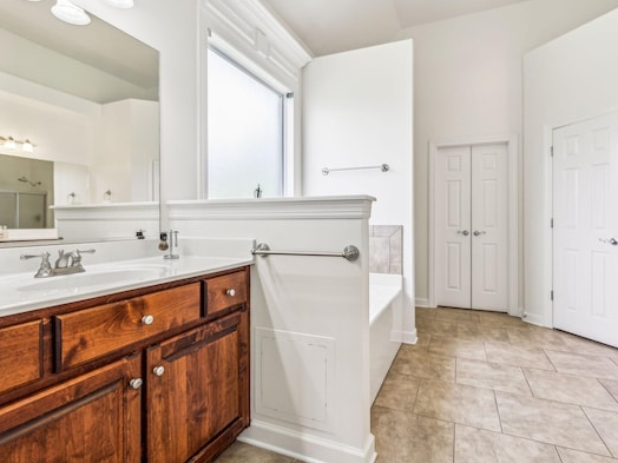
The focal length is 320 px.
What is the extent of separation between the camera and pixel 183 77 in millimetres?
2033

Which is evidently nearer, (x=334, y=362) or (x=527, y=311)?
(x=334, y=362)

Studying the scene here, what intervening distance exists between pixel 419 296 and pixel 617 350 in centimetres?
189

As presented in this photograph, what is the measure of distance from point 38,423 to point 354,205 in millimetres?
1158

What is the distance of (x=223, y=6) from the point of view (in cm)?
234

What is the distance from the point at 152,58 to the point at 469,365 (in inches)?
113

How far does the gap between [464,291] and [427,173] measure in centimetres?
151

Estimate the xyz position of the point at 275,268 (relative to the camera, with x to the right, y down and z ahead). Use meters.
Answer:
(-0.15, 0.17, 1.56)

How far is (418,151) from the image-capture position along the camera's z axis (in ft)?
13.0

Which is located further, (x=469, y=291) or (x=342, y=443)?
(x=469, y=291)

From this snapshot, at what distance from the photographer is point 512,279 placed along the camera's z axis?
3.52 meters

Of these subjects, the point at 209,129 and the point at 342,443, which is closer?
the point at 342,443

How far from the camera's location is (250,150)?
2.90 meters

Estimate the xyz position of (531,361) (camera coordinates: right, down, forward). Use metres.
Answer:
(1.69, 0.99, 2.35)

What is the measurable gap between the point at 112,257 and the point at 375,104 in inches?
96.4

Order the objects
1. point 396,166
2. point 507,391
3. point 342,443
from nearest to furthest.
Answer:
point 342,443 → point 507,391 → point 396,166

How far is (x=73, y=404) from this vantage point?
93 centimetres

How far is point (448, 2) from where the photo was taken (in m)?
3.46

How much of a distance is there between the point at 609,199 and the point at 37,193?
12.9 ft

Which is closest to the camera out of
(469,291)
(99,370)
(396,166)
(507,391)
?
(99,370)

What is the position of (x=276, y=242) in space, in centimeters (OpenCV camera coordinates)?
(-15, 5, 156)

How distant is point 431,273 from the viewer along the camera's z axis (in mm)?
3877

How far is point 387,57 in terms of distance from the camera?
2909mm
